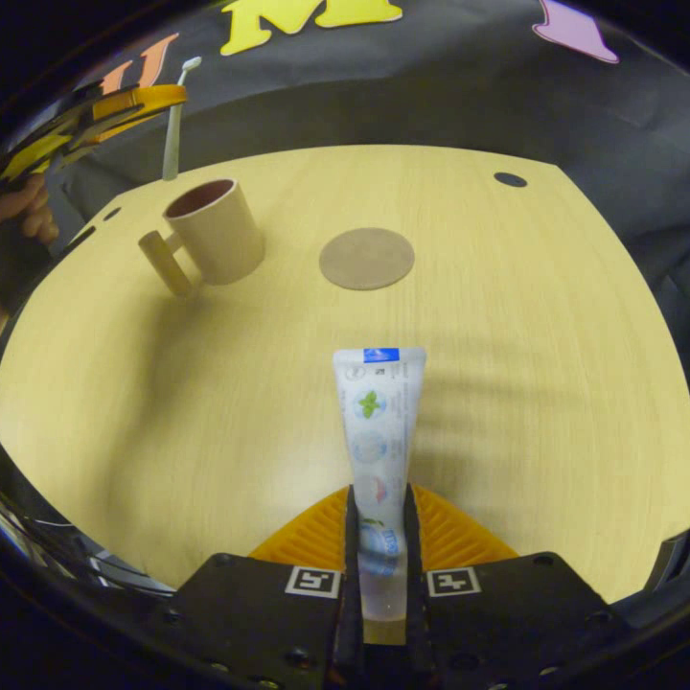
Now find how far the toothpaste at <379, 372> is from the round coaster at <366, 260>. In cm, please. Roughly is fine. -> 21
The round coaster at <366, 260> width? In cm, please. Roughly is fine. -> 9
